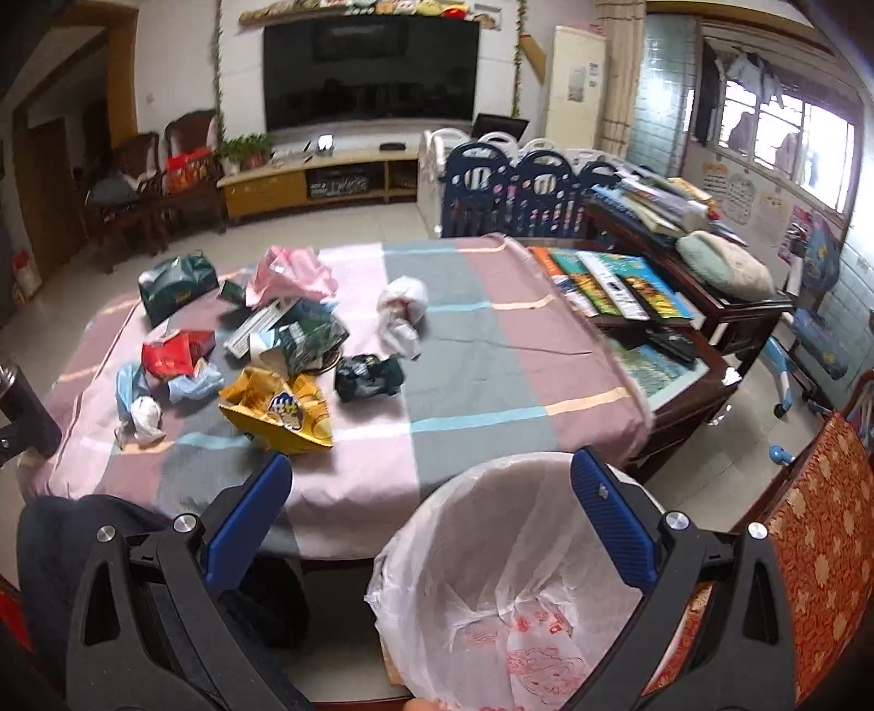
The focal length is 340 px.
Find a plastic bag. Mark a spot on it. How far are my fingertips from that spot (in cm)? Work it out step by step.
Where the fingertips would meet: at (435, 448), depth ~ 12.9 cm
Plastic bag: at (402, 304), depth ~ 42.6 cm
Ahead = object depth - fingertip depth = 42.6 - 12.9 = 29.7 cm
Right of the fingertips ~ -4.0 cm
Down from the fingertips ~ -10.1 cm
Total distance = sqrt(ahead**2 + right**2 + down**2) = sqrt(29.7**2 + (-4.0)**2 + (-10.1)**2) = 31.6 cm
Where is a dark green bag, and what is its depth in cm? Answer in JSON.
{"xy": [174, 282], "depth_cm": 45.7}
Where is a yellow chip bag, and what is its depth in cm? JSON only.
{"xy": [287, 415], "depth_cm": 29.6}
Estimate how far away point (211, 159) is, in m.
1.731
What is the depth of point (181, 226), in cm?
209.7
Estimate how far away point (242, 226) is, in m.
2.087
